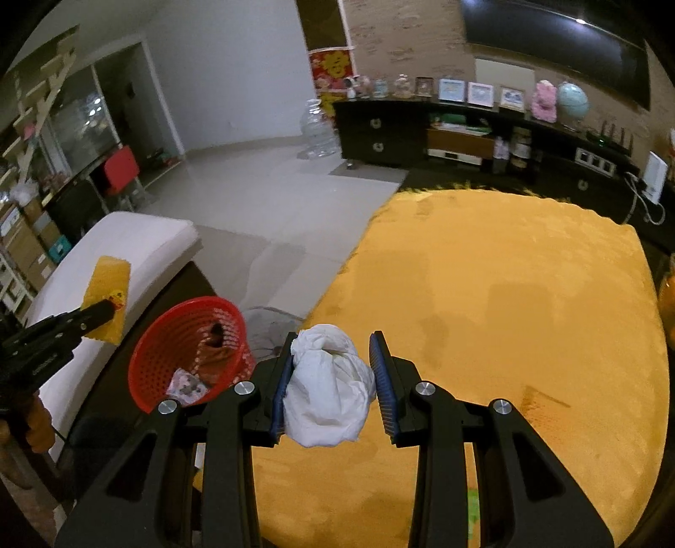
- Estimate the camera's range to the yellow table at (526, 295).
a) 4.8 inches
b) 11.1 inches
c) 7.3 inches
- b)
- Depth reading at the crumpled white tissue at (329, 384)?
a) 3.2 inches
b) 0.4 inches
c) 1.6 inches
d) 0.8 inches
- a)
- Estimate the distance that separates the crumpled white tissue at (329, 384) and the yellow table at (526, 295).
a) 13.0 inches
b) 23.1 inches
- a)
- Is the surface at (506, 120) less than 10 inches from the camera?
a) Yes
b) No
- b)
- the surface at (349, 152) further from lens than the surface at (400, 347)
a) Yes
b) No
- a)
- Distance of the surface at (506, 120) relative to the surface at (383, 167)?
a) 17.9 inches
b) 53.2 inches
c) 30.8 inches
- c)
